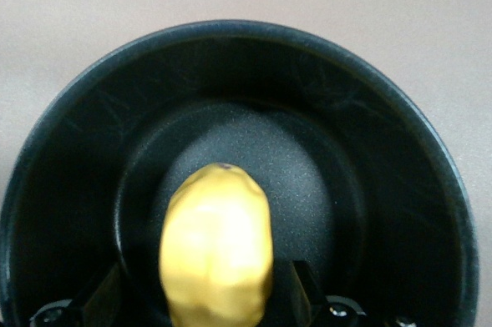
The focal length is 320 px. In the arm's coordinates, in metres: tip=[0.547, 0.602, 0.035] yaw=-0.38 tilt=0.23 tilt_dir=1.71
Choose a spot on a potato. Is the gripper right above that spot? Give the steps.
Potato: pixel (217, 255)
Spot straight below the gripper: (205, 270)
Offset right in the picture ≈ 0.009 m
Offset up in the picture ≈ 0.012 m
Picture right, in the arm's axes = (cos(yaw), sin(yaw)) = (cos(-0.38), sin(-0.38)) = (0.929, -0.371)
Picture up, in the arm's axes = (-sin(yaw), cos(yaw)) = (0.371, 0.929)
Move = offset right × picture right + offset up × picture up = 0.009 × (0.929, -0.371) + 0.012 × (0.371, 0.929) = (0.013, 0.008) m
Goal = tip + move = (0.547, 0.602) + (0.013, 0.008) = (0.560, 0.610) m
Length of the move = √(0.013² + 0.008²) = 0.015 m
Lined up (within 0.02 m)? 0.015 < 0.02, so yes
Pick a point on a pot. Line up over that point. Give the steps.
Pot: pixel (375, 160)
Spot straight below the gripper: (205, 270)
Offset right in the picture ≈ 0.085 m
Offset up in the picture ≈ 0.053 m
Picture right, in the arm's axes = (cos(yaw), sin(yaw)) = (cos(-0.38), sin(-0.38)) = (0.929, -0.371)
Picture up, in the arm's axes = (-sin(yaw), cos(yaw)) = (0.371, 0.929)
Move = offset right × picture right + offset up × picture up = 0.085 × (0.929, -0.371) + 0.053 × (0.371, 0.929) = (0.099, 0.018) m
Goal = tip + move = (0.547, 0.602) + (0.099, 0.018) = (0.646, 0.620) m
Length of the move = √(0.099² + 0.018²) = 0.101 m
Lined up before the move (within 0.02 m)? 0.101 ≥ 0.02, so no
